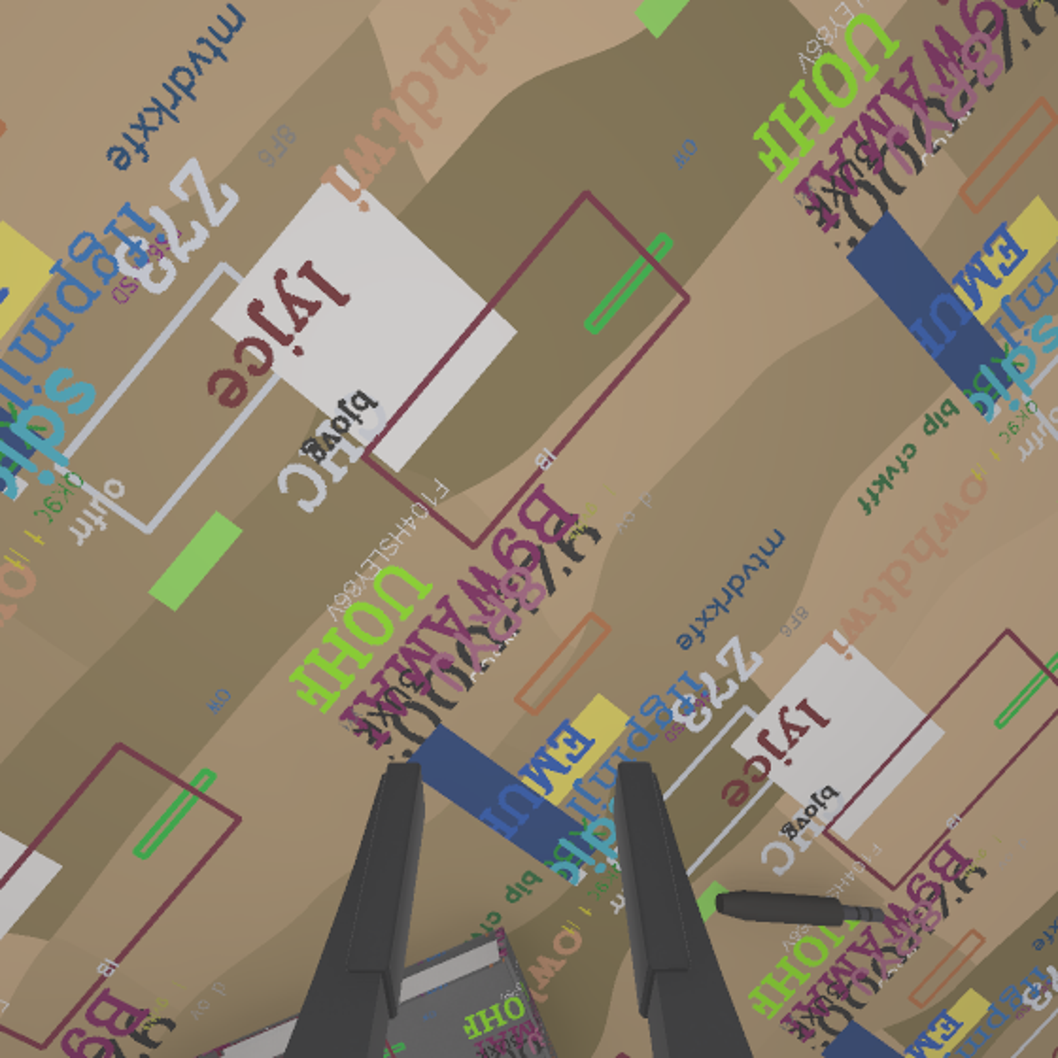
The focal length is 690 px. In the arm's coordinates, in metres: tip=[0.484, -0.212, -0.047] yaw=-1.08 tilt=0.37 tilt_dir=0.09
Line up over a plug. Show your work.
Plug: pixel (792, 909)
Spot straight below the gripper: (499, 713)
Error right in the image: about 0.074 m
Error up in the image: about -0.055 m
Image right, in the arm's axes = (cos(yaw), sin(yaw)) = (cos(-1.08), sin(-1.08)) = (0.471, -0.882)
Image up, in the arm's axes = (-sin(yaw), cos(yaw)) = (0.882, 0.471)
Move = error right * image right + error up * image up = 0.074 * (0.471, -0.882) + (-0.055) * (0.882, 0.471) = (-0.014, -0.091) m
Goal = tip + move = (0.484, -0.212) + (-0.014, -0.091) = (0.470, -0.303) m
Length of the move = sqrt((-0.014)^2 + (-0.091)^2) = 0.092 m
Lined up to begin with (within 0.02 m)? 0.092 >= 0.02, so no
